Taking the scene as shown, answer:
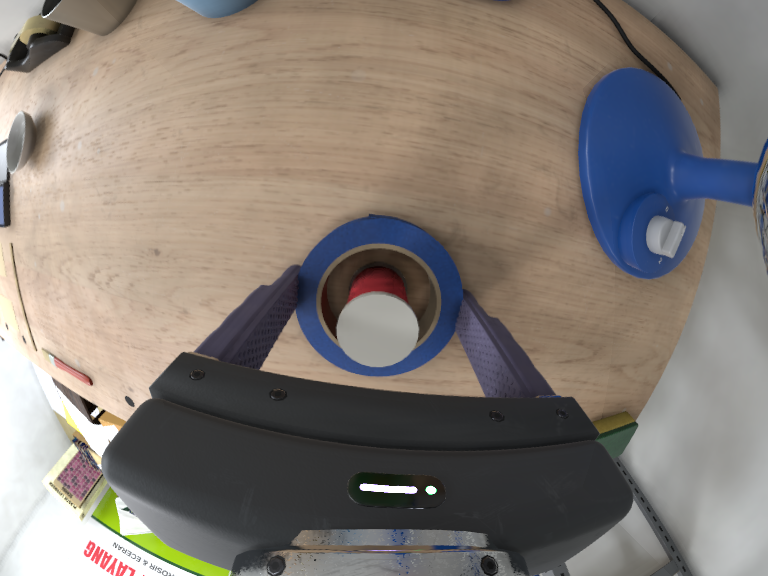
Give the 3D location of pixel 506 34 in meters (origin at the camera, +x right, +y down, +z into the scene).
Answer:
(0.096, -0.198, 0.155)

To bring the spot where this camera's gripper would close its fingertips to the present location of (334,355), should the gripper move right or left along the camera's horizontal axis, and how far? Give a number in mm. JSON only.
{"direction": "left", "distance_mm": 32}

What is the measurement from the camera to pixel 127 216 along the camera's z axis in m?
0.195

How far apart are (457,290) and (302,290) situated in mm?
101

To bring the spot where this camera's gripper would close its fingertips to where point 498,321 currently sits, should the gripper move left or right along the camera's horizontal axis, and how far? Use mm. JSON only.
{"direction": "right", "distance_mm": 70}

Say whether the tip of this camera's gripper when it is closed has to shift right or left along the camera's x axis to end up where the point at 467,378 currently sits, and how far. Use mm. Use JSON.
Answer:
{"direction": "right", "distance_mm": 79}

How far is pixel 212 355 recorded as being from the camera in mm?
90

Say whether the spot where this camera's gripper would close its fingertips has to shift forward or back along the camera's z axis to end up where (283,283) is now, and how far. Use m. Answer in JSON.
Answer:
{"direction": "back", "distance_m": 0.045}

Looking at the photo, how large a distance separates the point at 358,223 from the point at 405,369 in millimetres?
108

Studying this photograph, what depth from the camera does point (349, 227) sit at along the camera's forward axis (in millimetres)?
174

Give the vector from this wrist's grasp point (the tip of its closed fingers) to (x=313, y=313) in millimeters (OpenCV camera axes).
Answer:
(-44, 14, -17)

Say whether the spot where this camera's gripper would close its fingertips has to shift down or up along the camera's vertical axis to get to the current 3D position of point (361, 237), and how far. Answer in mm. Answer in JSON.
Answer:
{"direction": "up", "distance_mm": 34}

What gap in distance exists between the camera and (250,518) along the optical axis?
0.117ft

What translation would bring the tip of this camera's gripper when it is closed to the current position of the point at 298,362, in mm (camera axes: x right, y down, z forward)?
(-71, 61, 34)

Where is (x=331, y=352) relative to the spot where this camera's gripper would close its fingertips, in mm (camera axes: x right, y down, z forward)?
(-34, 42, -7)

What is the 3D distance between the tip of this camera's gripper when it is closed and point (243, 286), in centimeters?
11.1

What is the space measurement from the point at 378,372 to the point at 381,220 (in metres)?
0.107

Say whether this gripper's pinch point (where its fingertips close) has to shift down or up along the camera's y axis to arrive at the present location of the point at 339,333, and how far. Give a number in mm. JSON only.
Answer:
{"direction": "down", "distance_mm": 21}

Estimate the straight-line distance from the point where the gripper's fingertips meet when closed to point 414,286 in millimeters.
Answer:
29

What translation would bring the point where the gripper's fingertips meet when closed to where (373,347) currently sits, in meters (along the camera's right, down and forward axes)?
(-0.002, 0.029, -0.050)
